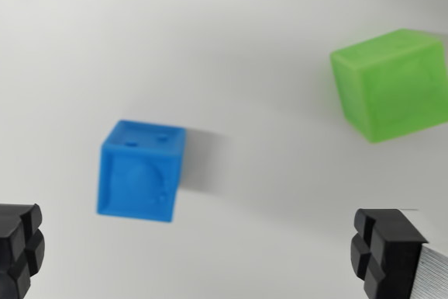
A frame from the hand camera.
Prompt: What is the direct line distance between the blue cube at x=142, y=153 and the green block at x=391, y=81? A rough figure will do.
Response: 17 centimetres

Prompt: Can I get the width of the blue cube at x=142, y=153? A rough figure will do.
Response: 5 centimetres

